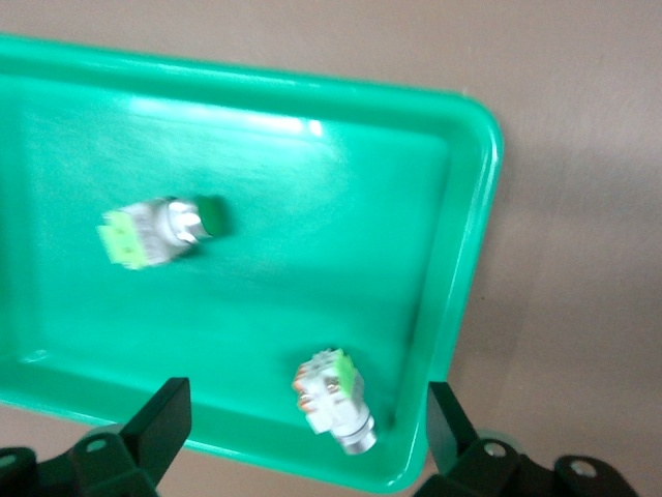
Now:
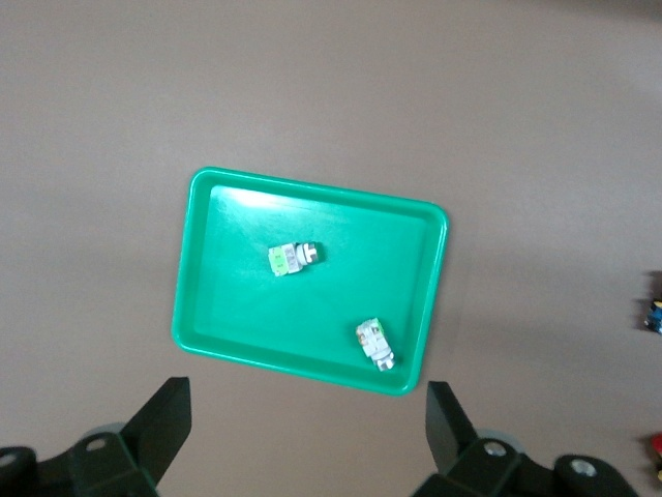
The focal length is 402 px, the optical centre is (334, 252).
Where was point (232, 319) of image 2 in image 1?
[76, 339]
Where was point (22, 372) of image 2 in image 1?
out of view
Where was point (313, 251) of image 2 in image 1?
[193, 217]
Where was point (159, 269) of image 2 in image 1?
out of view
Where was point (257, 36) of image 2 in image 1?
out of view
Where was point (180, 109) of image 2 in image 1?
out of view
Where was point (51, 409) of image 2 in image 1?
out of view
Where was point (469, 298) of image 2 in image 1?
[536, 311]
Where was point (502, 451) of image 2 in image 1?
on the gripper
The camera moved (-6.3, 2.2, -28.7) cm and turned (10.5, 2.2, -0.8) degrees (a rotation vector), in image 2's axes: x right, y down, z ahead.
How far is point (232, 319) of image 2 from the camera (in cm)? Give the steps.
Same point in image 1: (76, 339)
Lens distortion: small
With the camera's turn undone = (76, 339) rotated by (-10.5, -2.2, 0.8) degrees = (35, 420)
Shift in x = 35 - 232 = -197 px
Pixels from centre = 35 - 334 = -299 px
Depth = (focal length * move right - pixels from centre * move ahead) / shift = (402 * (-6.3) - (-299) * (-28.7)) / (-197) = (-2532.6 - 8581.3) / (-197) = -11113.9 / (-197) = 56.4 cm
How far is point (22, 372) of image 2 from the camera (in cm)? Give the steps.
Same point in image 1: out of view, so can't triangulate
Estimated depth ~ 60.0 cm
